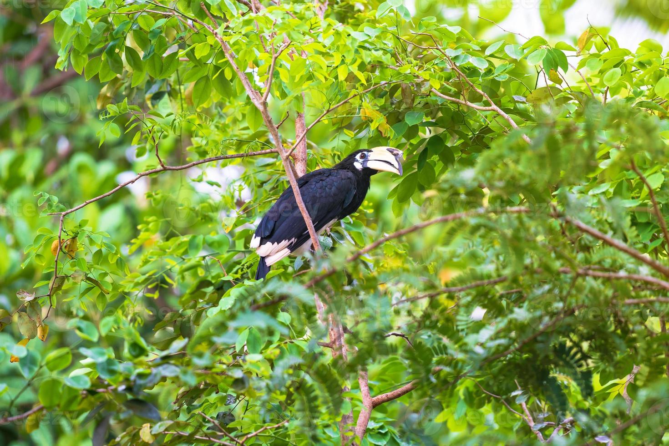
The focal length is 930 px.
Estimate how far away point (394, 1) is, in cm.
349.7
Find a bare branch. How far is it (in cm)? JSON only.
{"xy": [166, 168], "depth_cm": 378.7}
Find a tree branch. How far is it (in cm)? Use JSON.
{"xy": [408, 231], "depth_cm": 246.5}
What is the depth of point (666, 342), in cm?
256.9
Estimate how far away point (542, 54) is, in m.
3.578
